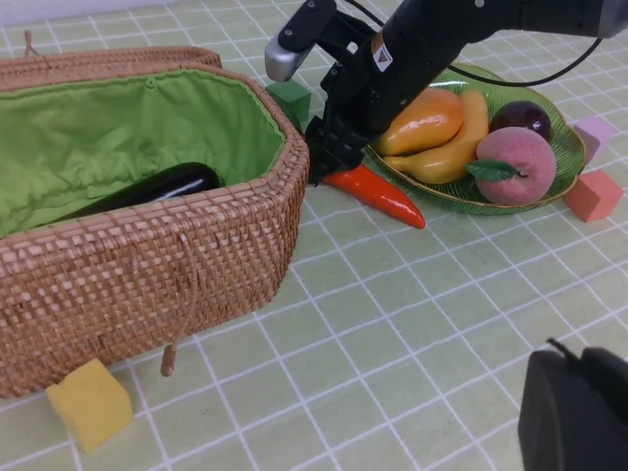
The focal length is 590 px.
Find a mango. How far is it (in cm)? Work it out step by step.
Pixel: (426, 125)
Edges: (397, 155), (456, 95)
Size in the image = √((456 − 397)² + (155 − 95)²) = 84 px
Real size ≈ 9.1 cm
Depth = focal length × real size / size in the image = 590 × 9.1 / 84 = 63.9 cm
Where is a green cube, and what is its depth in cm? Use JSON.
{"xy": [290, 93], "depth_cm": 61.5}
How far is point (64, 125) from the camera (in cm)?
43.3
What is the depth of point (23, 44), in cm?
66.6
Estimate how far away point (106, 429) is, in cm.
36.9
